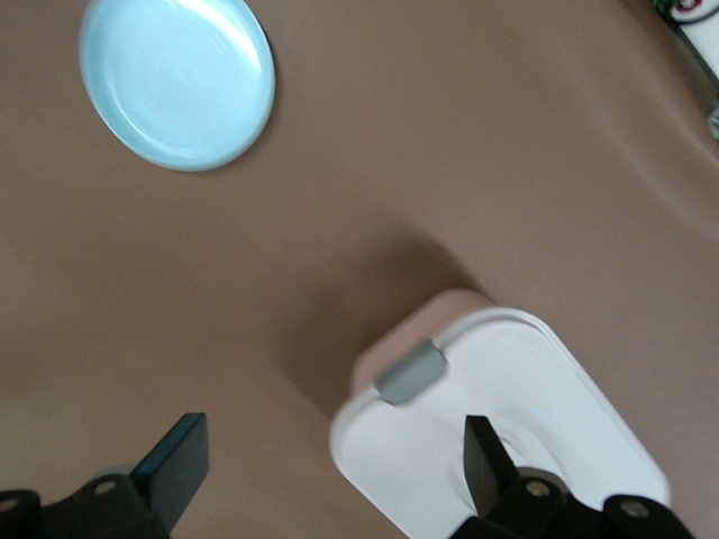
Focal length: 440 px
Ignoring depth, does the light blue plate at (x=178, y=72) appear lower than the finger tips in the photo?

No.

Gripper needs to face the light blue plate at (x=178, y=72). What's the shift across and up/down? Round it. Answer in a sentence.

Go 7 inches to the left and 10 inches up.

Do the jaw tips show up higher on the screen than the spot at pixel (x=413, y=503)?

Yes.

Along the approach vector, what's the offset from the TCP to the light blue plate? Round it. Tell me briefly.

Around 12 inches forward.

